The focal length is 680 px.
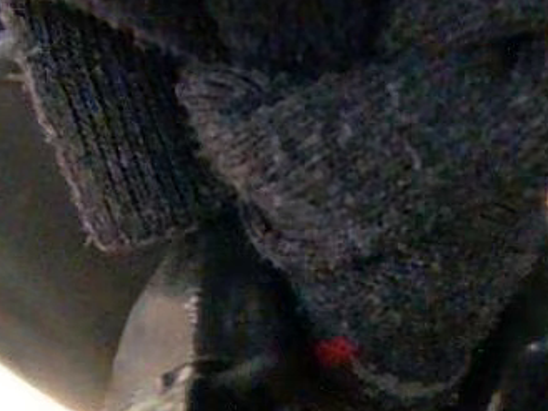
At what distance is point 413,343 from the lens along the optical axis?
6.0cm

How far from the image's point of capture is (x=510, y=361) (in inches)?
2.33

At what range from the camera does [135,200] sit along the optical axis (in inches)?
2.64

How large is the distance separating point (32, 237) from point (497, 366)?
0.838 feet

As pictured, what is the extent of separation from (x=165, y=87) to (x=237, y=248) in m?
0.017

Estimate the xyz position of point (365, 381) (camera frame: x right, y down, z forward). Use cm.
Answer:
(0.9, 1.7, 6.4)

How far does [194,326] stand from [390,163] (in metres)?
0.023

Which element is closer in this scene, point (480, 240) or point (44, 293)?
point (480, 240)

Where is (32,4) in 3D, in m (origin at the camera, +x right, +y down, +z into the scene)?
(-0.022, -0.018, 0.062)

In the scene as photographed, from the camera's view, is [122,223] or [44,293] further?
[44,293]

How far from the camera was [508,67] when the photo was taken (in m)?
0.052

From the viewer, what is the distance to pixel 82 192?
0.222 feet

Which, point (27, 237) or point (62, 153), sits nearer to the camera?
point (62, 153)

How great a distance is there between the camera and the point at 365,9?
53mm

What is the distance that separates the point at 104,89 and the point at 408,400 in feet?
0.138

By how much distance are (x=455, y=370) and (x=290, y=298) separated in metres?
0.017

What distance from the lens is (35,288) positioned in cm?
30.2

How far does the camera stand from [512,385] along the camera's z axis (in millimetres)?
60

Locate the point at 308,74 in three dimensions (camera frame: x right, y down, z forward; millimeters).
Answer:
(3, -11, 55)

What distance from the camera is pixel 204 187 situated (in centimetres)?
6.7
